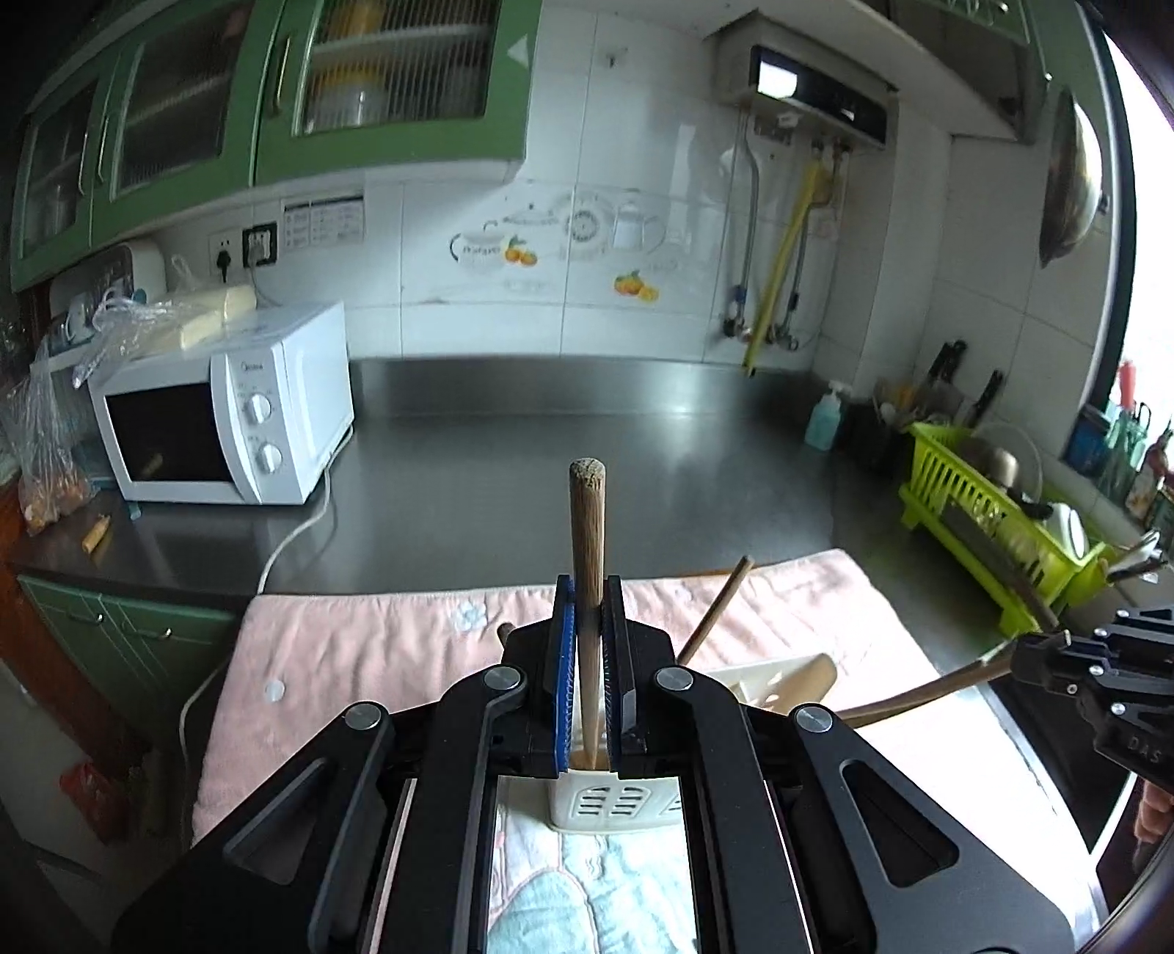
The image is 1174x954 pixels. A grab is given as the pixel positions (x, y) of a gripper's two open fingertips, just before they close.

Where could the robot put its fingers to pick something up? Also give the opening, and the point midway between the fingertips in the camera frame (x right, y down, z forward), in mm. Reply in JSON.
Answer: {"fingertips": [[703, 592], [741, 621]], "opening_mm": 29, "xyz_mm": [76, 76, 248]}

